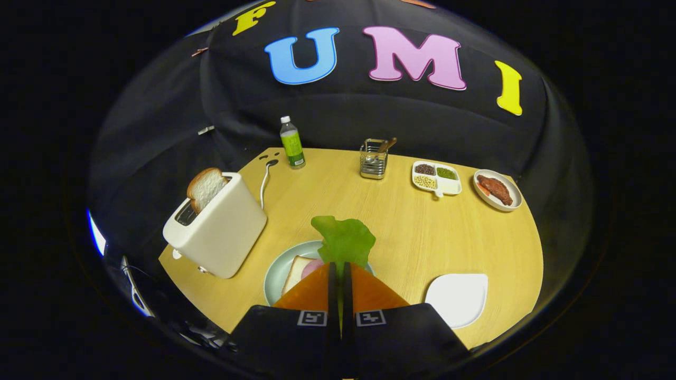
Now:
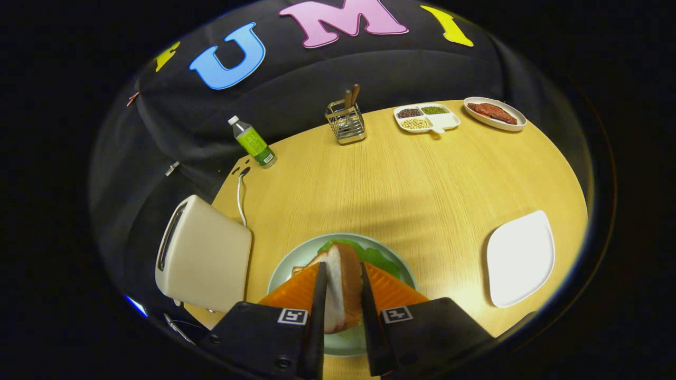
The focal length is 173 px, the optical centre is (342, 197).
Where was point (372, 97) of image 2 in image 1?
[403, 142]
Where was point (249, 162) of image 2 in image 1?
[278, 155]
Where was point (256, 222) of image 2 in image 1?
[272, 211]
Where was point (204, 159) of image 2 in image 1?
[237, 134]
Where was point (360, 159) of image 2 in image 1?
[372, 194]
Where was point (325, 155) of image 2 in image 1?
[346, 180]
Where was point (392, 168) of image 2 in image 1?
[392, 210]
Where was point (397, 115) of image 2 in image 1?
[415, 168]
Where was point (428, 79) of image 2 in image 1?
[457, 142]
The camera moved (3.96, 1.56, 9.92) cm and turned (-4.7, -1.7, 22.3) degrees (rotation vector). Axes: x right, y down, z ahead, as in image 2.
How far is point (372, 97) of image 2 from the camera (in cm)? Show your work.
In image 1: (403, 142)
Lens distortion: too large to triangulate
Depth: about 49.6 cm
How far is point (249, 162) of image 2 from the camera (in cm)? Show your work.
In image 1: (278, 155)
Lens distortion: too large to triangulate
Depth: about 61.8 cm
